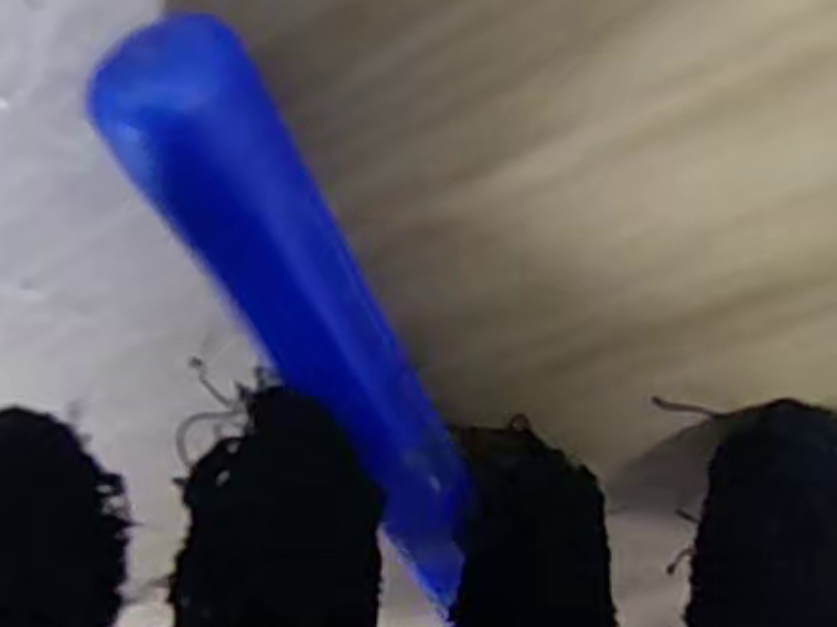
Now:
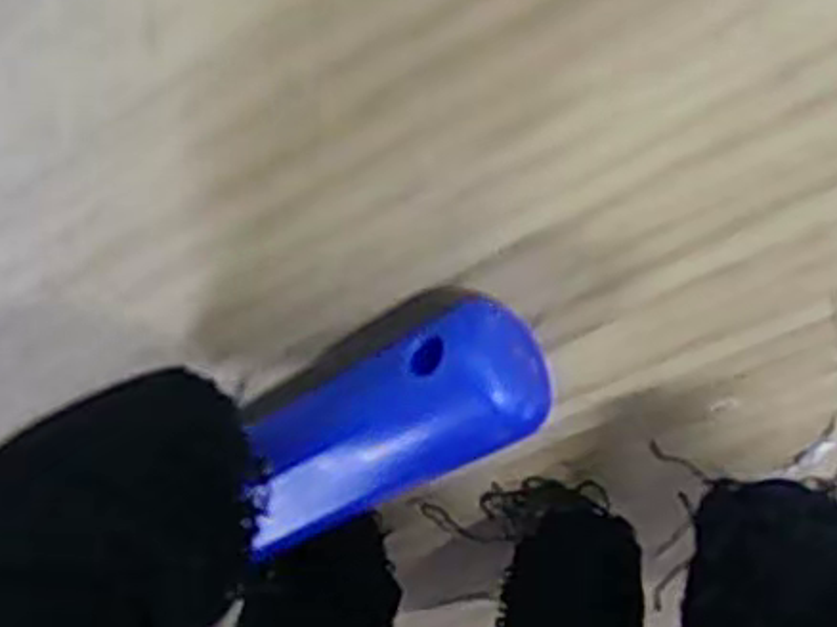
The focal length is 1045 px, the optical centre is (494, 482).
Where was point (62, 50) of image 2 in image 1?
[804, 133]
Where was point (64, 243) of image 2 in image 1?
[712, 290]
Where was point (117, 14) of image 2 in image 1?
out of view
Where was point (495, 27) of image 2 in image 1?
out of view
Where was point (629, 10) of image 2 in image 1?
out of view
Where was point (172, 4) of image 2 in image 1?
out of view
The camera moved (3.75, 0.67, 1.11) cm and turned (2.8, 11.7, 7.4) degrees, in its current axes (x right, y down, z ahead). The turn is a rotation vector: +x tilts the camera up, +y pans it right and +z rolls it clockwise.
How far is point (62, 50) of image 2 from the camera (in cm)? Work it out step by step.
Same point in image 1: (804, 133)
Lens distortion: small
With the camera's turn undone = (804, 133) rotated by (-2.8, -11.7, -7.4) degrees = (538, 178)
Shift in x = 538 - 62 = 476 px
Pixels from centre = 538 - 494 = 44 px
Depth = (focal length * move right - pixels from centre * move ahead) / shift = (1045 * 3.75 - 44 * 1.11) / 476 = (3918.75 - 48.84) / 476 = 3869.91 / 476 = 8.1 cm
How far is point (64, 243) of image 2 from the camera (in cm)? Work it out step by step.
Same point in image 1: (712, 290)
Lens distortion: small
With the camera's turn undone = (712, 290) rotated by (-2.8, -11.7, -7.4) degrees = (473, 333)
Shift in x = 473 - 64 = 409 px
Pixels from centre = 473 - 494 = -21 px
Depth = (focal length * move right - pixels from centre * move ahead) / shift = (1045 * 3.75 - (-21) * 1.11) / 409 = (3918.75 - (-23.31)) / 409 = 3942.06 / 409 = 9.6 cm
